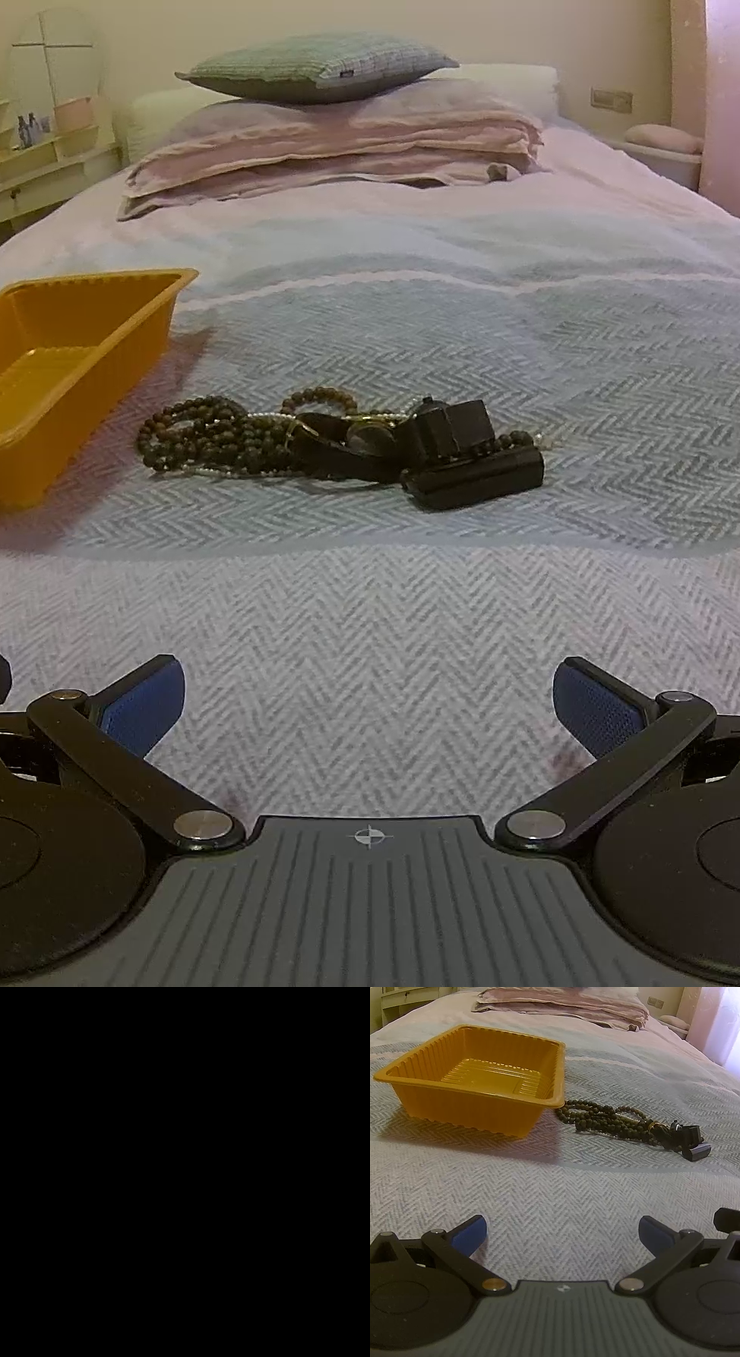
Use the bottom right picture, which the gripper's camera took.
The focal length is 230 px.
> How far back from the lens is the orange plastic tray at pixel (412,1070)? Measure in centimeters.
Looks like 23.2 cm.
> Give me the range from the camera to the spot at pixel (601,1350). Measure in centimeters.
Somewhere near 3.8 cm.
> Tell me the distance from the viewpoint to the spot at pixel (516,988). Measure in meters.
0.705 m.
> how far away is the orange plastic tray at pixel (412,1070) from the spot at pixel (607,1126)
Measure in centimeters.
Close to 26.9 cm.
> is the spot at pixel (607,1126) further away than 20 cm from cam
yes
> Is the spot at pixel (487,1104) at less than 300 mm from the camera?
yes
